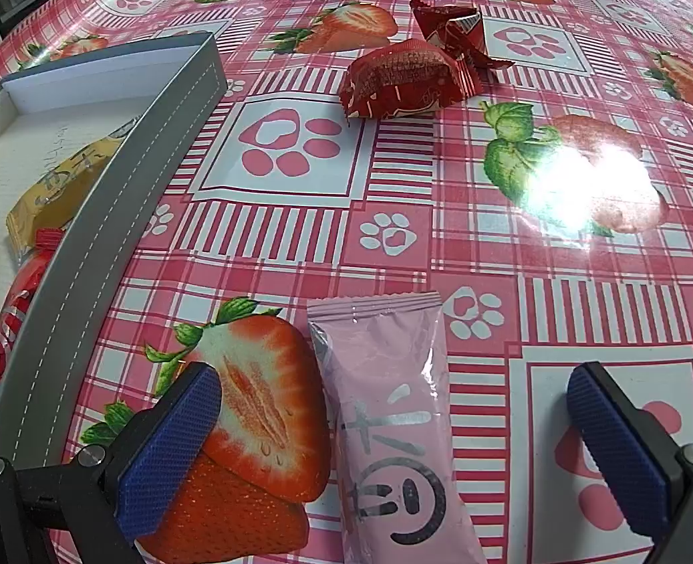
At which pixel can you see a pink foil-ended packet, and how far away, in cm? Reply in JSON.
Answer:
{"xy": [399, 449], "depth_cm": 8.9}

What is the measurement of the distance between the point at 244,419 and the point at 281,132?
0.123 meters

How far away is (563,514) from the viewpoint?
0.289 feet

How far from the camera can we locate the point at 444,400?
9.7 centimetres

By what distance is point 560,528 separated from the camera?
0.282 feet

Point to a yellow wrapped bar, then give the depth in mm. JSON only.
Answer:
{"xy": [52, 189], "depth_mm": 145}

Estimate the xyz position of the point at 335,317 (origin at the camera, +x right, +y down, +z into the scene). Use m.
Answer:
(-0.003, 0.010, 0.118)

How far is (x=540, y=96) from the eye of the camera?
0.590 feet

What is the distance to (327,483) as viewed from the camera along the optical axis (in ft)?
0.333

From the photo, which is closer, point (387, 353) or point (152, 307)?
point (387, 353)

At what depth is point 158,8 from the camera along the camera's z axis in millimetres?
314

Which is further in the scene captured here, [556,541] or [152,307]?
[152,307]

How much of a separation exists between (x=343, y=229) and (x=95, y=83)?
0.194 m

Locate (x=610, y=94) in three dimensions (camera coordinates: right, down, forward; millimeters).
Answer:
(148, -105, 180)

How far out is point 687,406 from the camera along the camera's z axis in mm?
95

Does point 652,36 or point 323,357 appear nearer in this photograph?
point 323,357

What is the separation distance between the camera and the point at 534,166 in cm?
15.2

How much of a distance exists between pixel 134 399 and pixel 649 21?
0.467m

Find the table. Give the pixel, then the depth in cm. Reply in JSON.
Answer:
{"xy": [603, 115], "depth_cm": 16.9}

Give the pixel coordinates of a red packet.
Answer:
(5, 329)

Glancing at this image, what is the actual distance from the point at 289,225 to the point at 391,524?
10.5cm
